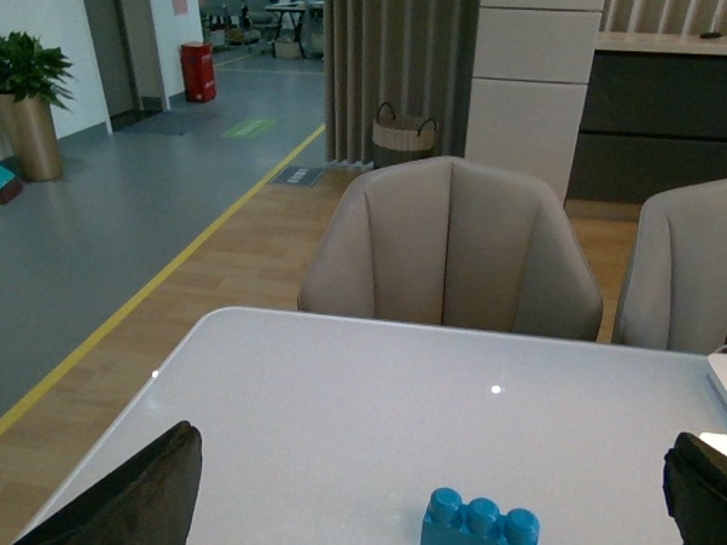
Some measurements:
three-part gripper move to the blue brick	2.6 inches to the right, 11.9 inches down and 9.2 inches forward
